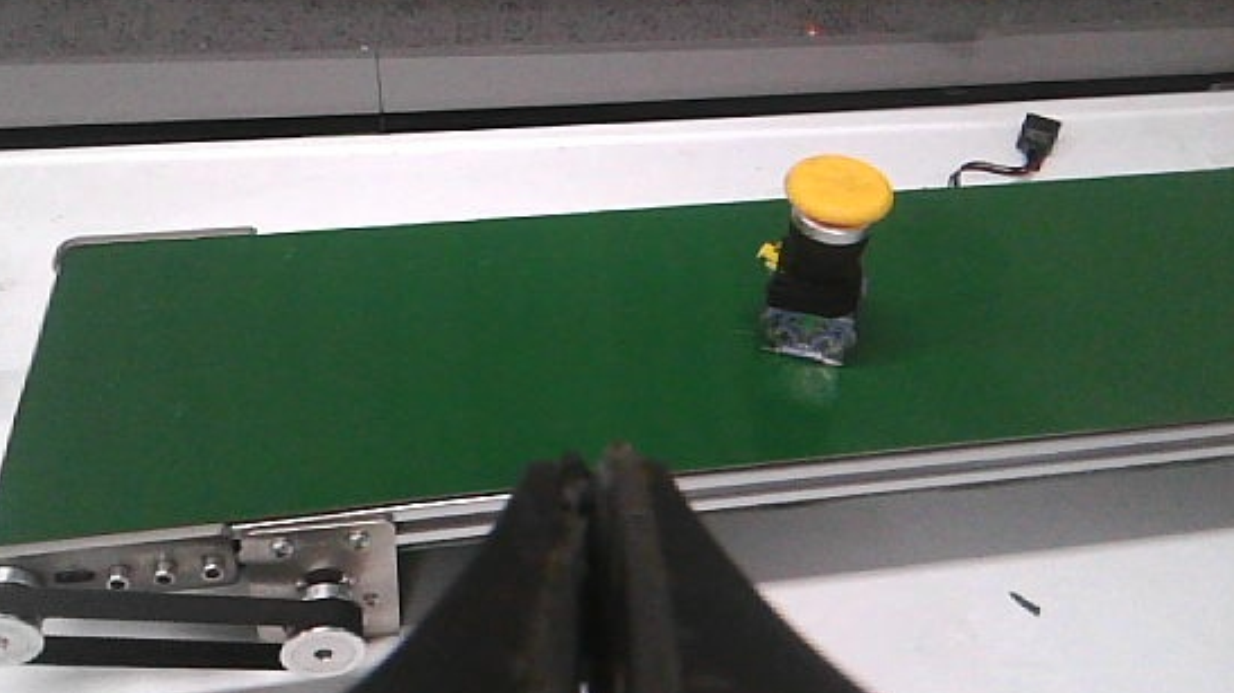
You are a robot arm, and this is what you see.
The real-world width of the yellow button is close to 3.8 centimeters.
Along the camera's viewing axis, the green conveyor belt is 40.8 centimeters out.
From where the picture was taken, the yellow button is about 40.0 centimeters away.
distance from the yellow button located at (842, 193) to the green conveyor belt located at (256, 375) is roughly 22.4 centimeters
